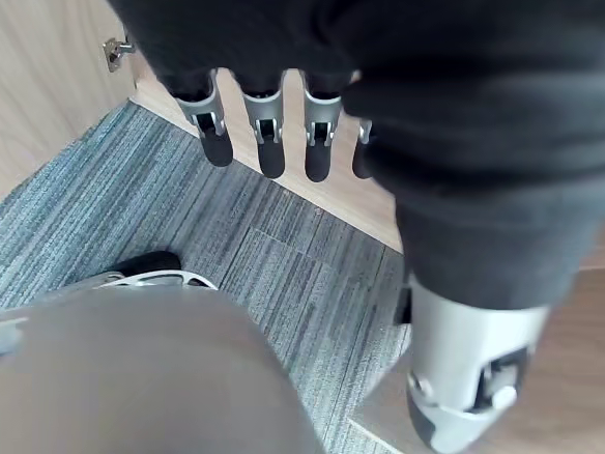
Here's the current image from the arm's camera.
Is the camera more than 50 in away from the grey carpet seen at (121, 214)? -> No.
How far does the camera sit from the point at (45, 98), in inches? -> It's roughly 16.2 in from the lens.
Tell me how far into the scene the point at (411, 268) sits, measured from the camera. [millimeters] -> It's about 61 mm away.
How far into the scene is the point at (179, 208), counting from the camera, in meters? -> 0.612 m or so.
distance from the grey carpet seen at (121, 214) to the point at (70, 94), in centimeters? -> They're about 20.5 cm apart.
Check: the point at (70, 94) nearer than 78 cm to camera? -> Yes.
